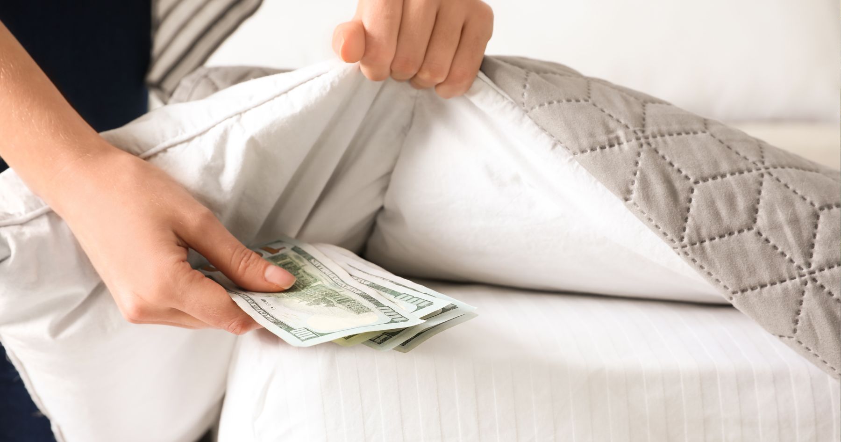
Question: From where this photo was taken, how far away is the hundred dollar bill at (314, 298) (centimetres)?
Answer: About 41.3 cm from the camera.

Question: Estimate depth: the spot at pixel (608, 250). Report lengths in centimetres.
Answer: 46.0 cm or so.

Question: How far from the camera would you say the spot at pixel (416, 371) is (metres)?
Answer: The depth is 0.394 m.

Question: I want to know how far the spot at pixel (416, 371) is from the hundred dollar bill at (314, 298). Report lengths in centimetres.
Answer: Roughly 7.6 cm in a straight line.

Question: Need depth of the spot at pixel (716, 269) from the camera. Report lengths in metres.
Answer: The camera is 0.424 m from the spot at pixel (716, 269).

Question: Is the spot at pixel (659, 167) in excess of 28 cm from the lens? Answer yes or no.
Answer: Yes

